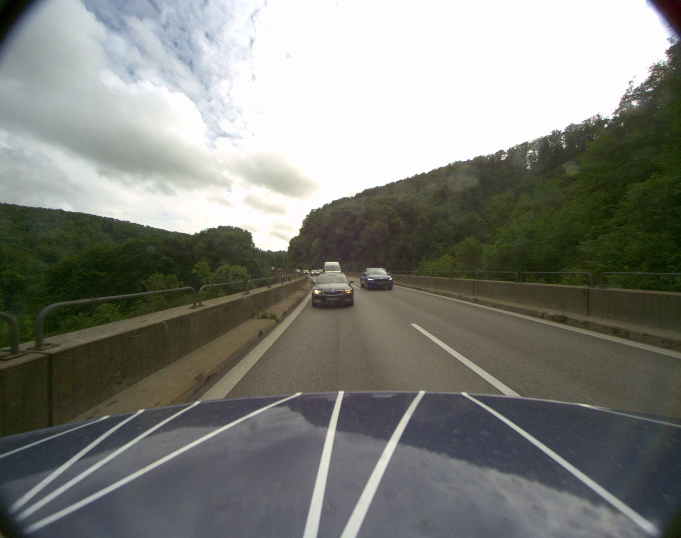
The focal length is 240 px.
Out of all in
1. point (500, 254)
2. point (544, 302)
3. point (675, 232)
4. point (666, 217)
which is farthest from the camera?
point (500, 254)

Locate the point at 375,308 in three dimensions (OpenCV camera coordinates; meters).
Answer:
(1.43, 1.56, 10.24)

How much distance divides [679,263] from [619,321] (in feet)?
27.5

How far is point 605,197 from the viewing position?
24098 mm

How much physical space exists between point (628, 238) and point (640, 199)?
2186mm

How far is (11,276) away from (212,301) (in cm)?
3895

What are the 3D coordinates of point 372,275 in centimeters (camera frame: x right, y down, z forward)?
(248, 35, 1936)

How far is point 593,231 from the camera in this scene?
67.9 feet

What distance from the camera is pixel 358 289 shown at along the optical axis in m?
19.7

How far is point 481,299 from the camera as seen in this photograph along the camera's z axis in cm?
1039

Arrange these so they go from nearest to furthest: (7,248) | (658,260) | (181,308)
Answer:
(658,260) → (7,248) → (181,308)

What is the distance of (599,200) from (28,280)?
151 feet

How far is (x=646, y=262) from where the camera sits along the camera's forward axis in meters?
10.9

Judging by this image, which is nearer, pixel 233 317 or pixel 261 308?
pixel 233 317

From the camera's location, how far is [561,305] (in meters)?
6.78

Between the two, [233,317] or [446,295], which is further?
[446,295]

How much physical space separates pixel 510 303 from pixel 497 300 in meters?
0.68

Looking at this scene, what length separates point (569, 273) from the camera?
1705cm

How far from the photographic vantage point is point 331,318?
827cm

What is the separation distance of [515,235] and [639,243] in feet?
52.1

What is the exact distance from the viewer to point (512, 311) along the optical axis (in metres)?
7.82

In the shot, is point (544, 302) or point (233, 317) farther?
point (544, 302)

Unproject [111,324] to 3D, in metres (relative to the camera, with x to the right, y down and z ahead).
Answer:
(-56.10, 12.93, 58.15)
